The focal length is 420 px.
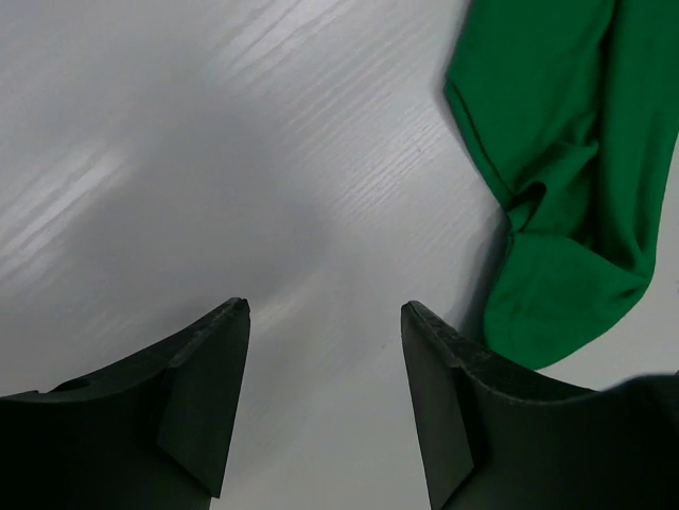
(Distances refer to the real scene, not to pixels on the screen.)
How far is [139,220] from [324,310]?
90 mm

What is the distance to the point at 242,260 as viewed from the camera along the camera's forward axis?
0.181 meters

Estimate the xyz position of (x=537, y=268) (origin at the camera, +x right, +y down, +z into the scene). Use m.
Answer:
(0.106, 0.004, 0.225)

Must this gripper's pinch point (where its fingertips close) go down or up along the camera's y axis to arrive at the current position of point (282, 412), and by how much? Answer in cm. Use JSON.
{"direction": "down", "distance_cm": 5.9}

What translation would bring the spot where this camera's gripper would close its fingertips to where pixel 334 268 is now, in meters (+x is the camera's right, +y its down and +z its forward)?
(0.002, -0.013, 0.049)

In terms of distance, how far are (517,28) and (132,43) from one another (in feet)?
0.576

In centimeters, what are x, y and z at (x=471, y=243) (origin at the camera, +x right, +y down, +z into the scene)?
(7.1, -0.9, 22.8)

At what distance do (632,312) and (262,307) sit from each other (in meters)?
0.274

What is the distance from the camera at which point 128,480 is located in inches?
2.86

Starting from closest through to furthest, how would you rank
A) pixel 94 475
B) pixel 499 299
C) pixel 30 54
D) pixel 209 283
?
pixel 94 475 → pixel 30 54 → pixel 209 283 → pixel 499 299

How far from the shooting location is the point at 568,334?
0.233 meters

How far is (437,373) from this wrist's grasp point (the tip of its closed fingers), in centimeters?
5.6

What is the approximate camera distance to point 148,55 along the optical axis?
150 millimetres

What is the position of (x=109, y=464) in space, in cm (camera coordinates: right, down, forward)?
(-3.8, 3.3, 6.6)

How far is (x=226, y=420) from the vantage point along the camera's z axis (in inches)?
5.23

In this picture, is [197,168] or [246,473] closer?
[197,168]

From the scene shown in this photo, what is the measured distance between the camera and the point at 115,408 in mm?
68

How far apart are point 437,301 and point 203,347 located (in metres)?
0.149

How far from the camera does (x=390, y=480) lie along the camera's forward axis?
0.243m

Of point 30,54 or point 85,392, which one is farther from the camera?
point 30,54

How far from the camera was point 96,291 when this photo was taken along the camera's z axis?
0.160 meters

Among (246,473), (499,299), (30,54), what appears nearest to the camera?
(30,54)

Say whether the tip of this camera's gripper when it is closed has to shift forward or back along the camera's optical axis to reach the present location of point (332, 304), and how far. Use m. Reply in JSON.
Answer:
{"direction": "forward", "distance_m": 0.053}

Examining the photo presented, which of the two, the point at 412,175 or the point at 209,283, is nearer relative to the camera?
the point at 209,283

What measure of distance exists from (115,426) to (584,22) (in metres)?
0.271

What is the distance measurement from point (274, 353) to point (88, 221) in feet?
0.313

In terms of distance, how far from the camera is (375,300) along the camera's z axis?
0.211m
